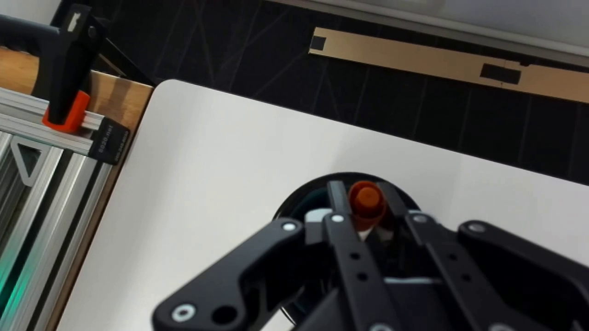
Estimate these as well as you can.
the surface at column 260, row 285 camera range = 10.1 cm
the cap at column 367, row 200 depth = 15.6 cm
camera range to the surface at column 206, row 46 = 123.7 cm
